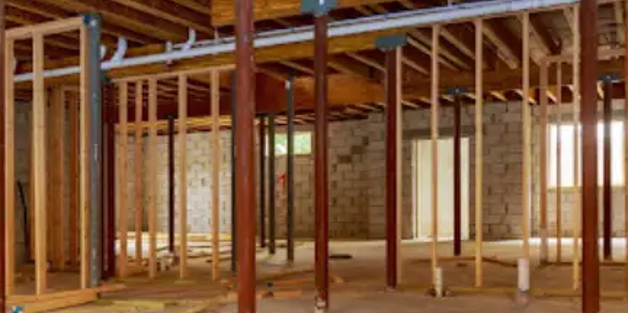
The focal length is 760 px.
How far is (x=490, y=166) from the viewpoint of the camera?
1645cm

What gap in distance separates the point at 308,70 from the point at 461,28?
2439 mm

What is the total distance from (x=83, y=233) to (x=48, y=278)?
2.39 meters

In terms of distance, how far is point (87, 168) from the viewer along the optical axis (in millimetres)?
7254

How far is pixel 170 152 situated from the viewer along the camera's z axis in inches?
472

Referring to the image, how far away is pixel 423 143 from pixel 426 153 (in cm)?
24

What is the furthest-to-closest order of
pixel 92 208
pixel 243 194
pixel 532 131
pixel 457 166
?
pixel 532 131, pixel 457 166, pixel 92 208, pixel 243 194

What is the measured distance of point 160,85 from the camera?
1166cm

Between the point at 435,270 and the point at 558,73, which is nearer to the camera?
the point at 435,270

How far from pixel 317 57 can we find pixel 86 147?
103 inches

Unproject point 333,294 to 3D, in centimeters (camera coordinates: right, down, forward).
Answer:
(18, 132, 736)

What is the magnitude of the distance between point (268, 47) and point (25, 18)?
105 inches

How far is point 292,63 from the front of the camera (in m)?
10.7

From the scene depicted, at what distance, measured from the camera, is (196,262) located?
1101 centimetres

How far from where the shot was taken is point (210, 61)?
30.0ft

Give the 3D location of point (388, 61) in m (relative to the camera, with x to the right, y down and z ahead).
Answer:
(0.73, -0.94, 7.72)

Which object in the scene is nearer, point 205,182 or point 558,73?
point 558,73

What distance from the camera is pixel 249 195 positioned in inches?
176

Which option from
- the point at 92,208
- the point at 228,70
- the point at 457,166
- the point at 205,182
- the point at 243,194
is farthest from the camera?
the point at 205,182

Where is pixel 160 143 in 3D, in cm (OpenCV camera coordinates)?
(-402, -34, 1974)

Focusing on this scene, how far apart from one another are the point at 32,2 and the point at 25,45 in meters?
1.72

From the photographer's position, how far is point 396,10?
27.3ft

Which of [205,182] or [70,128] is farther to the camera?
[205,182]
